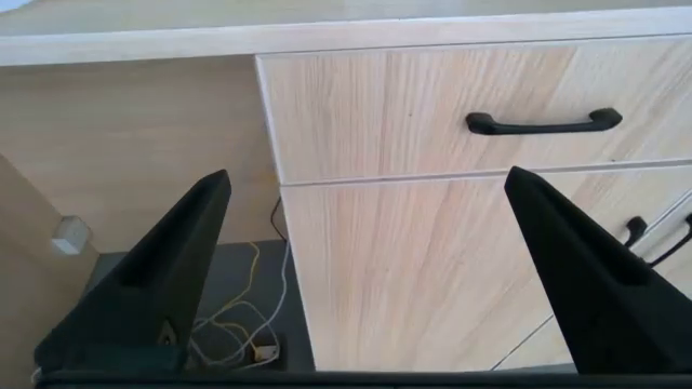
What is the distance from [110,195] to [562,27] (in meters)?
1.142

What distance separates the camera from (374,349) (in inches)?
30.20

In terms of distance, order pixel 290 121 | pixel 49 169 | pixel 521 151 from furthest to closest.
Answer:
pixel 49 169, pixel 521 151, pixel 290 121

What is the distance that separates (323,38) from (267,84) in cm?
5.4

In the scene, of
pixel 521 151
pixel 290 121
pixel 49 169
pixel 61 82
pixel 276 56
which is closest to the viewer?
pixel 276 56

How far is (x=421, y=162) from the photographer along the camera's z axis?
372 millimetres

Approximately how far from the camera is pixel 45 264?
101.4 centimetres

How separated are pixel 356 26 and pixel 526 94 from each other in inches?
6.78

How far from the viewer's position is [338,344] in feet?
2.356

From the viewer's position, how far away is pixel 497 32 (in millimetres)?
259

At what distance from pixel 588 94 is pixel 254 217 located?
99.4 centimetres

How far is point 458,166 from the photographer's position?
0.388 m

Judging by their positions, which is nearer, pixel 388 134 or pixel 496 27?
pixel 496 27

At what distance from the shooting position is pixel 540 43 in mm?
271

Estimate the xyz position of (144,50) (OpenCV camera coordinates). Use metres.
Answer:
(-0.130, -0.094, 0.231)

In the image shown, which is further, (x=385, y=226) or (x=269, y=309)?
(x=269, y=309)

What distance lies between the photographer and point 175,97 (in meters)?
0.812

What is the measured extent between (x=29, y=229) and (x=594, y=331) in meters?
1.268

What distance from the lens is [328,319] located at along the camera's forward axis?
62.5 centimetres

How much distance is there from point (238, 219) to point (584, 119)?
100.6 cm

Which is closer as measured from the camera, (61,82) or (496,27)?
(496,27)

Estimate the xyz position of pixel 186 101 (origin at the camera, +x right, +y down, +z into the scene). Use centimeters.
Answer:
(-36.3, -21.5, 81.9)

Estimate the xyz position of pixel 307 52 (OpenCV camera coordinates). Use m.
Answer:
(-0.025, -0.099, 0.247)
